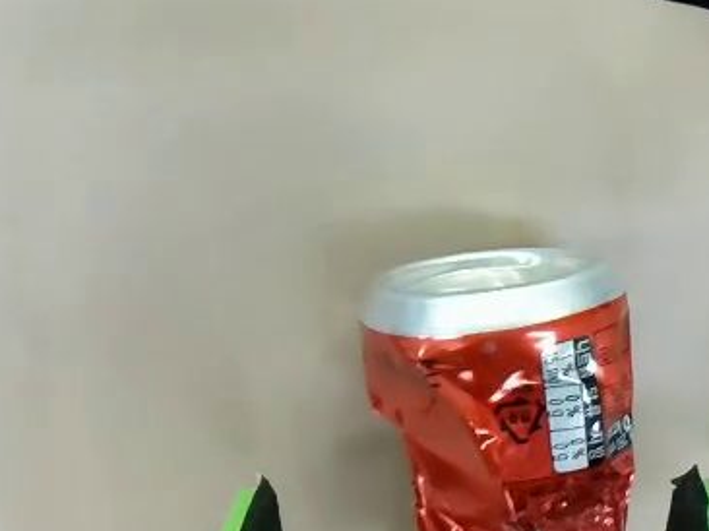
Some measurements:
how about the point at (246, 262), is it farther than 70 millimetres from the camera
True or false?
true
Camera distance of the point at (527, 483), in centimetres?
The range from the camera to the point at (527, 483) is 11.7 centimetres.
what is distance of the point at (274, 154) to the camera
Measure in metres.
The point at (274, 154) lies at roughly 0.157 metres from the camera.
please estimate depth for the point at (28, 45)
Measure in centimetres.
Relative to the camera, the point at (28, 45) sits at a depth of 15.6 centimetres.
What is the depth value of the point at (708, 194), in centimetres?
The point at (708, 194) appears at a camera distance of 15.4 centimetres.
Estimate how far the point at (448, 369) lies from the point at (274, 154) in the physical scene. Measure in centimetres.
The straight-line distance between the point at (274, 154) and the point at (448, 369) is 6.8 centimetres.
